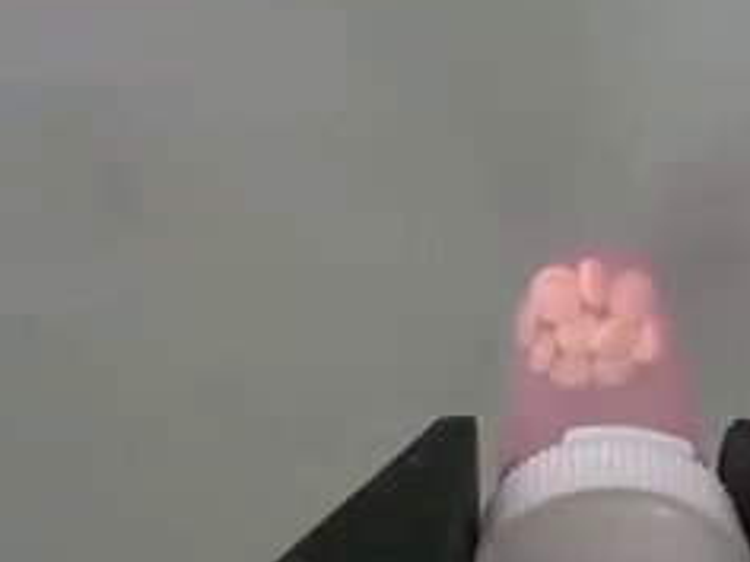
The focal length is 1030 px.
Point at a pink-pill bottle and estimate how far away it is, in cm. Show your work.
Pixel: (602, 512)
Edge pixels: (500, 485), (722, 485)
Apparent size = 722 - 500 = 222 px
Real size ≈ 2.0 cm
Depth = focal length × real size / apparent size = 1030 × 2.0 / 222 = 9.3 cm
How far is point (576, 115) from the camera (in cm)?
16.3
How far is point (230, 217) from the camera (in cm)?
16.5
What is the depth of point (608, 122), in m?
0.163
